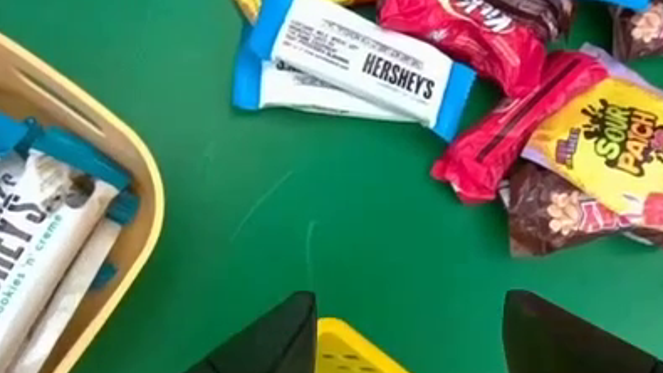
Question: What's the depth to pixel 272,234? Use a full sentence.
Answer: From the lens, pixel 272,234 is about 223 millimeters away.

Question: What depth does the camera see pixel 358,232 at? Use a full sentence.
Answer: From the lens, pixel 358,232 is about 231 millimeters away.

Question: Range to pixel 432,242? Use a full sentence.
Answer: From the viewpoint of this photo, pixel 432,242 is 237 millimeters away.

Question: Estimate the distance from the camera to pixel 546,81. Use a full sentence.
Answer: Measured from the camera, pixel 546,81 is 233 millimeters away.

Question: Is distance camera to pixel 539,172 smaller than 400 millimeters? Return a boolean.
Answer: True

Question: What distance is pixel 235,31 from the camera at? Use a full sentence.
Answer: From where the picture was taken, pixel 235,31 is about 232 millimeters away.

